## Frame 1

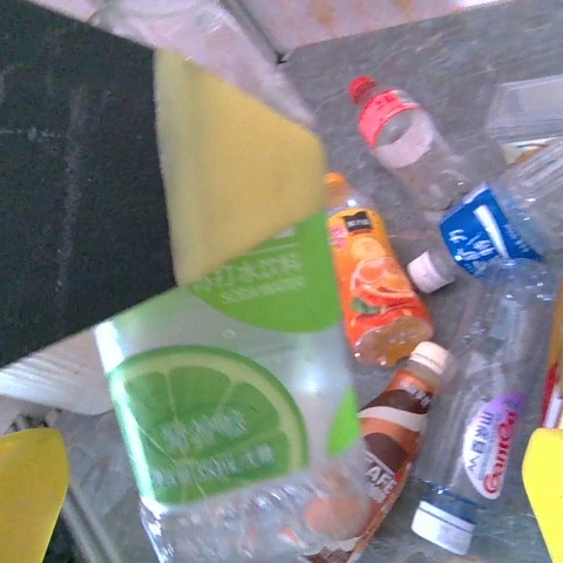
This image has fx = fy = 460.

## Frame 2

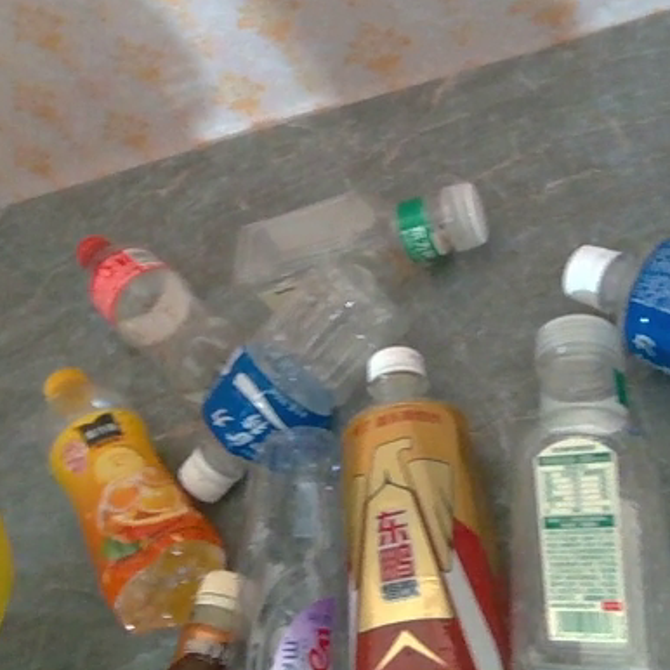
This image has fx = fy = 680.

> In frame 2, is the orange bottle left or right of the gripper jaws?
Left.
